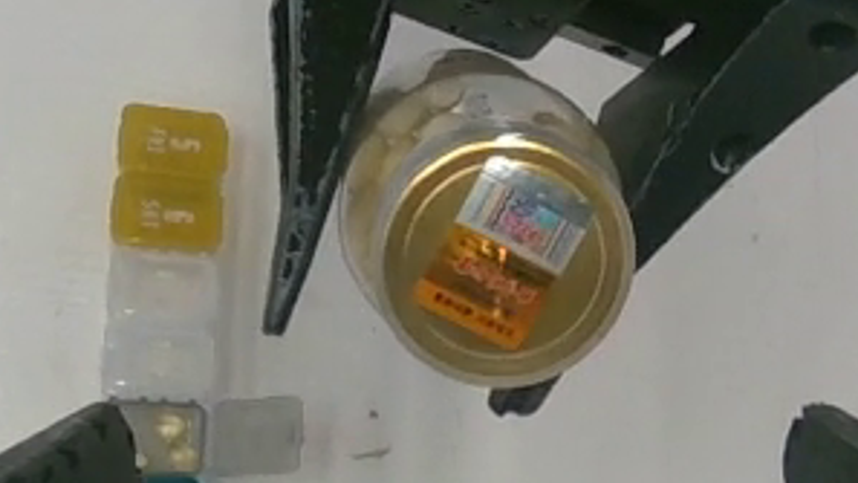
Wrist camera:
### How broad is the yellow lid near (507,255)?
About 0.037 m, judging by the image.

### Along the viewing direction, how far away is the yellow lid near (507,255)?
It's about 0.165 m away.

